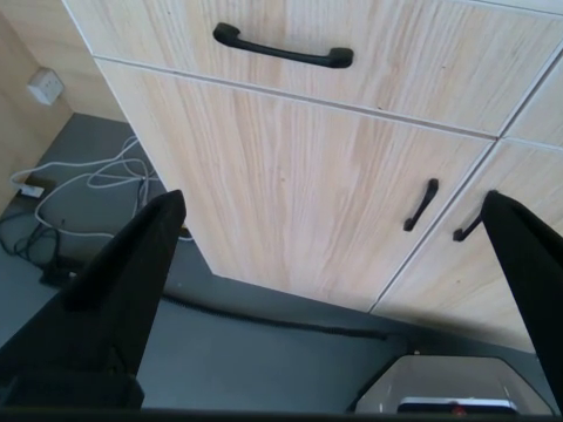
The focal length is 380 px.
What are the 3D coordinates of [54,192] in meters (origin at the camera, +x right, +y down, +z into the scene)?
(-0.665, -0.053, 1.208)

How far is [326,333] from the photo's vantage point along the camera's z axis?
3.316 ft

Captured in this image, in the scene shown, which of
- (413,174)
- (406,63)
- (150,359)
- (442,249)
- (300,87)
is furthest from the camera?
(150,359)

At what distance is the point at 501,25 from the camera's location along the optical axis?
284 mm

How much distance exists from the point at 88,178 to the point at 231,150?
0.865 meters

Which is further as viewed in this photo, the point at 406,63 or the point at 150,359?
the point at 150,359

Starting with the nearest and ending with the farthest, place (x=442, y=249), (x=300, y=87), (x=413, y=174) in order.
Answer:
(x=300, y=87), (x=413, y=174), (x=442, y=249)

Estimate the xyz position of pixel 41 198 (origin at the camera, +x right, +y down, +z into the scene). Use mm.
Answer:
(-697, -36, 1200)

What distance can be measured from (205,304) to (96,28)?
780 millimetres

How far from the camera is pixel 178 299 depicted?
3.495 feet

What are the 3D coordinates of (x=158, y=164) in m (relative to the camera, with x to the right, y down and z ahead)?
(-0.183, -0.070, 0.608)

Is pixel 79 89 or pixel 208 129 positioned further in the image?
pixel 79 89

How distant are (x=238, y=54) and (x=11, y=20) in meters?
1.011

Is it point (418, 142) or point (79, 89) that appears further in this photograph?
point (79, 89)

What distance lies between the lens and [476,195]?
463mm

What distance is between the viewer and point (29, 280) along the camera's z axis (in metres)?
1.100

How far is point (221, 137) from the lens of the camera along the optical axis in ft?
1.662

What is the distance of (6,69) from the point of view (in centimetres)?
110.8

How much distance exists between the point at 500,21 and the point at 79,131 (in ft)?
4.255

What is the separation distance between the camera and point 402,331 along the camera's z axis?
3.277ft

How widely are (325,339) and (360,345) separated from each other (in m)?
0.092

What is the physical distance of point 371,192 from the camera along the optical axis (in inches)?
20.45

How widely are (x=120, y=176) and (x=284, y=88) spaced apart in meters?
0.950
